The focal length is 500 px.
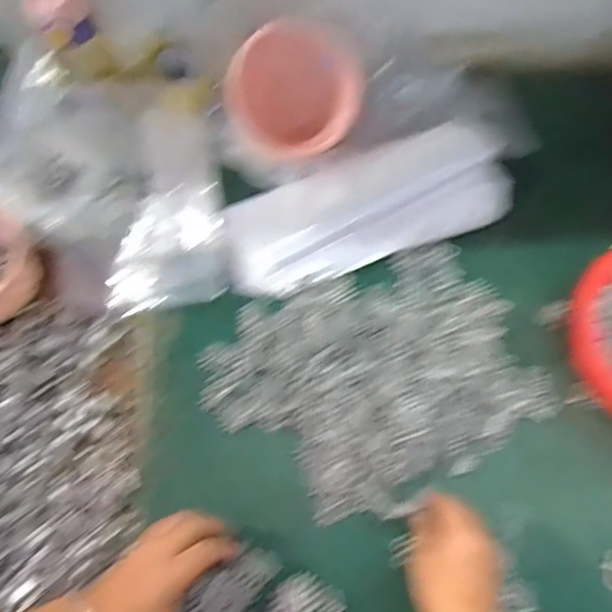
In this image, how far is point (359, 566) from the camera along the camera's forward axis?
49.6 cm

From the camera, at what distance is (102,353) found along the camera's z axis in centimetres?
58.4

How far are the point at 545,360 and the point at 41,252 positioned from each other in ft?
2.02

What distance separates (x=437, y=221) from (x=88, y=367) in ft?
1.50

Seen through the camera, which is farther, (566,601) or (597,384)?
(597,384)

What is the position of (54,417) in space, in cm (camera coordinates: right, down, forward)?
(-27.5, 12.2, 54.9)

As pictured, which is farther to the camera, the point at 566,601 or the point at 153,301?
the point at 153,301

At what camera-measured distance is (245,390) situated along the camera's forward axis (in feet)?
1.82

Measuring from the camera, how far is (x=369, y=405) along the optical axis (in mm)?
516

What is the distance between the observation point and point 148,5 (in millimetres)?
779

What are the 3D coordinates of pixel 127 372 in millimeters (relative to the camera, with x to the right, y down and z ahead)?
(-207, 77, 581)

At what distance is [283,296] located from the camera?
1.934 feet

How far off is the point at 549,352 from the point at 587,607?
25.8 cm

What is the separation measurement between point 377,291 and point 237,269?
0.17 meters

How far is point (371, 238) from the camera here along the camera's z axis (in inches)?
24.20

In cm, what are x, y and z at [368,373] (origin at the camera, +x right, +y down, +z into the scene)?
(6.7, 7.2, 53.5)

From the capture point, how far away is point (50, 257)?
630 mm

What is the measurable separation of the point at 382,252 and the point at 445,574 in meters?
0.36

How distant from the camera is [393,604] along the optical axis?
482 millimetres

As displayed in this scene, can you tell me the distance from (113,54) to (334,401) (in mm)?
570

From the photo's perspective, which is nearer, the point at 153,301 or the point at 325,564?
the point at 325,564
